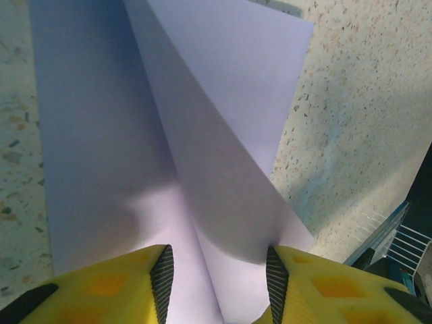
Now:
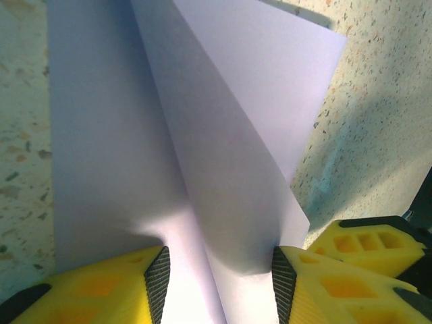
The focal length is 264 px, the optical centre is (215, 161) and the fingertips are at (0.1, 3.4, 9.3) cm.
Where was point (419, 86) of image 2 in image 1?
[401, 73]
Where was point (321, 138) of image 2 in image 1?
[303, 121]
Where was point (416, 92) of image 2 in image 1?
[398, 79]
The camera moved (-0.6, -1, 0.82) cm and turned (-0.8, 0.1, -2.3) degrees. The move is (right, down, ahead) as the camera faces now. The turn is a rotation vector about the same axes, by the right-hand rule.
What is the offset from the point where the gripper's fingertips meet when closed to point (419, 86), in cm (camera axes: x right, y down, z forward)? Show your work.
Match in image 1: (401, 73)
Lens distortion: small
Without the rotation = (401, 73) rotated by (0.8, -0.1, 2.3) degrees = (405, 77)
Disparity in x = 405 - 419 = -14 px
Pixels from centre = 405 - 215 = 190 px
Depth = (focal length * move right - pixels from centre * move ahead) / disparity = (264 * (-0.6) - 190 * 0.82) / (-14) = (-158.4 - 155.8) / (-14) = -314.2 / (-14) = 22.4 cm
Right of the camera: about 17.5 cm
Down from the camera: about -6.5 cm
Offset = (right, down, depth) - fingertips = (17.5, -6.5, 22.4) - (0.1, 3.4, 9.3) = (17.4, -9.9, 13.1) cm
Is that point where the fingertips would close? no
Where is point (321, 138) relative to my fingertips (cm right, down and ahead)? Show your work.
Match in image 1: (303, 121)
Lens distortion: small
Without the rotation = (303, 121) rotated by (0.8, -0.1, 2.3) degrees = (304, 121)
Disparity in x = 304 - 321 = -17 px
Pixels from centre = 304 - 215 = 89 px
Depth = (focal length * move right - pixels from centre * move ahead) / disparity = (264 * (-0.6) - 89 * 0.82) / (-17) = (-158.4 - 72.98) / (-17) = -231.38 / (-17) = 13.6 cm
Right of the camera = (x - centre x) * depth / focal length = (321 - 215) * 13.6 / 264 = 5.5 cm
Down from the camera = (y - centre y) * depth / focal length = (138 - 161) * 13.6 / 264 = -1.2 cm
Offset = (right, down, depth) - fingertips = (5.5, -1.2, 13.6) - (0.1, 3.4, 9.3) = (5.4, -4.6, 4.3) cm
Is that point where the fingertips would close? no
